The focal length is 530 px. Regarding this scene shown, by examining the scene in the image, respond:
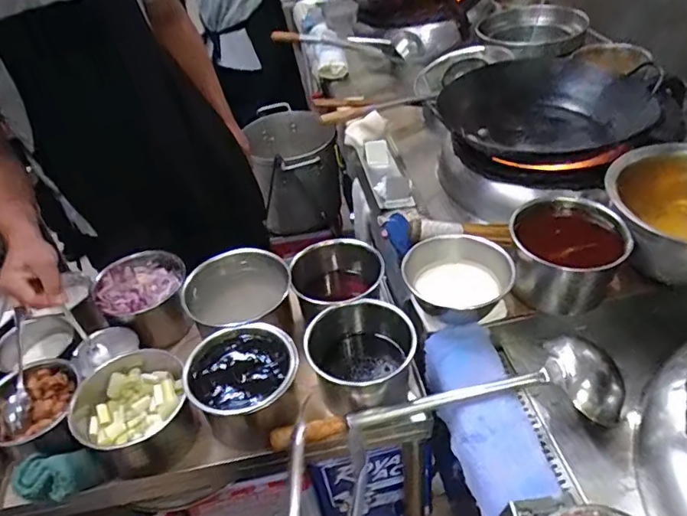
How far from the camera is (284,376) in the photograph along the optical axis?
2.380 feet

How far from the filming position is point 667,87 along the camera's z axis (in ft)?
3.63

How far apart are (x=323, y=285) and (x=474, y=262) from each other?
0.27 meters

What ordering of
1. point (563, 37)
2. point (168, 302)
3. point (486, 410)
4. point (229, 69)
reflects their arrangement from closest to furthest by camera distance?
point (486, 410)
point (168, 302)
point (563, 37)
point (229, 69)

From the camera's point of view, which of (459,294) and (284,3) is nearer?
(459,294)

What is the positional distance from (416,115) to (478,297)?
74.5 centimetres

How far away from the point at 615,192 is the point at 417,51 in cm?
99.2

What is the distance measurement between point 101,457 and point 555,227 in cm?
74.9

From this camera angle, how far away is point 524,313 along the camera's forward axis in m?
0.84

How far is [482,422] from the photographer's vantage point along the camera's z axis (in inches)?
27.84

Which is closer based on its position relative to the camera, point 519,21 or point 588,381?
point 588,381

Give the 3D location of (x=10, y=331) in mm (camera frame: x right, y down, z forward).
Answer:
(-543, 120, 858)

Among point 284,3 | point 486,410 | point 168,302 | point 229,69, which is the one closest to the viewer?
point 486,410

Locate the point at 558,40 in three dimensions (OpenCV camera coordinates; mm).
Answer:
(583, -591, 1429)

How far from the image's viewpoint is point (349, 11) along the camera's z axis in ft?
6.24

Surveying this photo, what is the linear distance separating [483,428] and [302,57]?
144.7 cm

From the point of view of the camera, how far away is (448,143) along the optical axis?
122.4 centimetres

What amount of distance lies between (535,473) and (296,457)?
0.31 meters

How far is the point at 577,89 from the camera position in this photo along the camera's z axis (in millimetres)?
1186

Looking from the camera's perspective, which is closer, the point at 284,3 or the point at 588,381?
the point at 588,381

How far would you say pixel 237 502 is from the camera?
3.128 feet

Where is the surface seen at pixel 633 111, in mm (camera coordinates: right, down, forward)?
(615, -311, 1118)

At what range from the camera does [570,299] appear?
821mm
